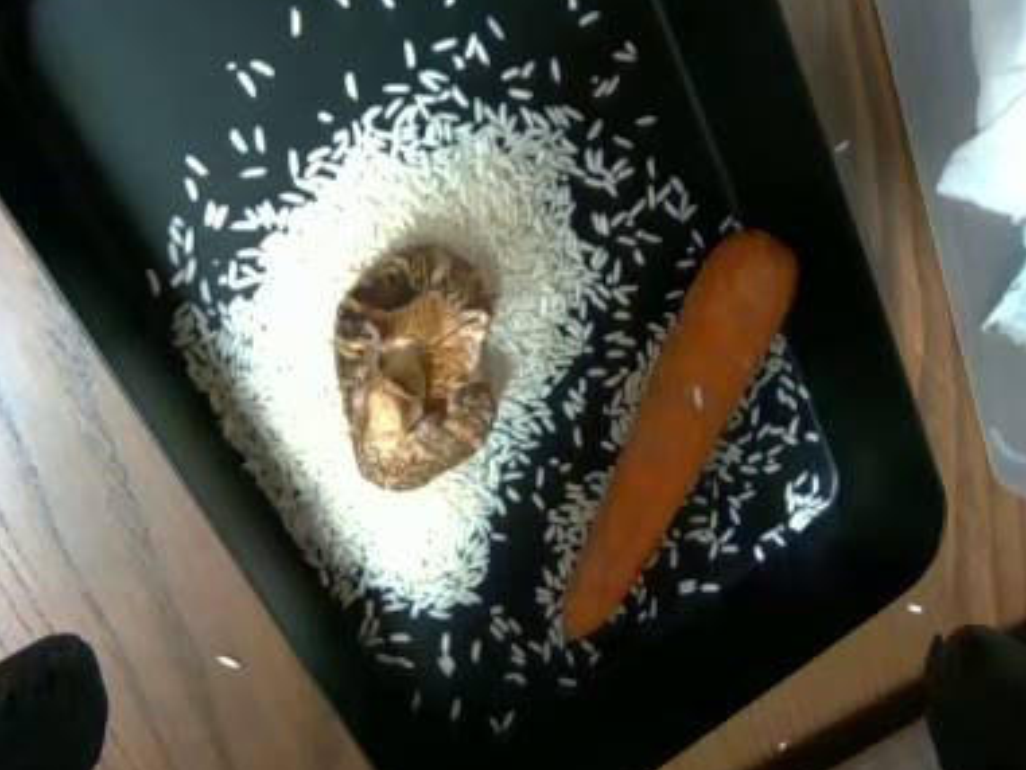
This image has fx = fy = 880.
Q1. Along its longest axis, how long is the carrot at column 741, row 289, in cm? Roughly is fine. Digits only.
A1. 13

